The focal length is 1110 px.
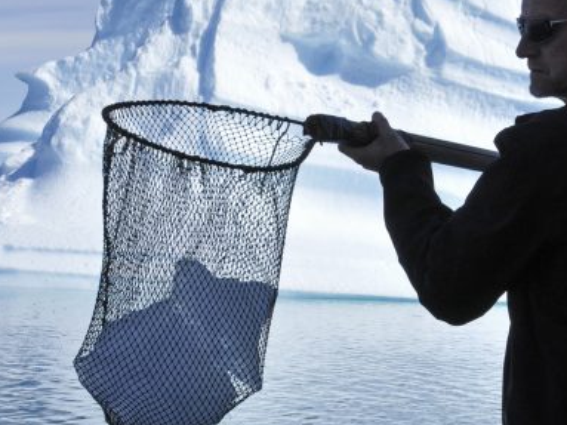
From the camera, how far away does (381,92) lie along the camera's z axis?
1032 inches

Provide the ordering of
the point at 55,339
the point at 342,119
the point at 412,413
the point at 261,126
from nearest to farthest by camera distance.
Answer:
the point at 342,119 → the point at 261,126 → the point at 412,413 → the point at 55,339

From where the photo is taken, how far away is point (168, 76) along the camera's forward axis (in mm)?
26076

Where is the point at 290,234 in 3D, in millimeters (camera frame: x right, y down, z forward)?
(159, 474, 23786)

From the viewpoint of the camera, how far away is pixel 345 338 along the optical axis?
20014 millimetres

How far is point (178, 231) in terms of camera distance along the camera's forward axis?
2.06 meters

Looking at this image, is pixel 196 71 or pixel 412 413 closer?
pixel 412 413

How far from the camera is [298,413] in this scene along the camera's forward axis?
1317 cm

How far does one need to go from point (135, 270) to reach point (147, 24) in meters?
33.9

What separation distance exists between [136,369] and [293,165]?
429 millimetres

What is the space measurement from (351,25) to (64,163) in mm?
7307

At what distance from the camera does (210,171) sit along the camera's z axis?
1.80m

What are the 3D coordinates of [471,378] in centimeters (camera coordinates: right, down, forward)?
(271, 239, 1596)

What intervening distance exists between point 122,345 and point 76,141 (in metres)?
23.8

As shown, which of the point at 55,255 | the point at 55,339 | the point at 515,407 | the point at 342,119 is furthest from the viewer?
the point at 55,255

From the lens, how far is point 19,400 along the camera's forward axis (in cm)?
1378

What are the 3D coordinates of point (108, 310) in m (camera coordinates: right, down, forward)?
(-0.31, 0.17, 1.98)

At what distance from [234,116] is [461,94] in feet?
81.2

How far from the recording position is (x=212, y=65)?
83.8ft

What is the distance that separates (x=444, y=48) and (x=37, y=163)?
9883mm

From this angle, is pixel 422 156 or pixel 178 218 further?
pixel 178 218

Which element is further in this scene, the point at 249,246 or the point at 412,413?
the point at 412,413

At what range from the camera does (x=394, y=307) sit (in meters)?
27.1
